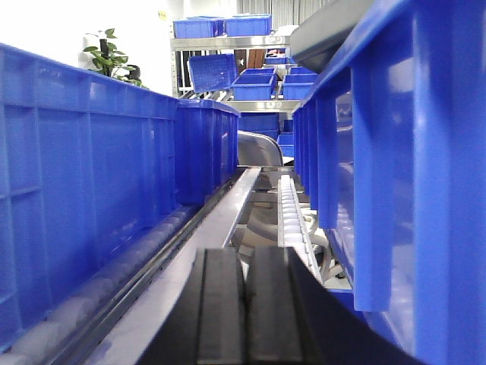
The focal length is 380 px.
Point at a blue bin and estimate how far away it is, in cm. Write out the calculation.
Position in the image: (206, 127)
Edges: (202, 203), (209, 100)
Span in the image = √((209 − 202)² + (203 − 100)²) = 103 px
Actual span ≈ 17.6 cm
Distance = focal length × actual span ÷ span in the image = 380 × 17.6 ÷ 103 = 64.9 cm
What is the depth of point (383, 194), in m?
0.200
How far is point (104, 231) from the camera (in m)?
0.335
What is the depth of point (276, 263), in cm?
9.8
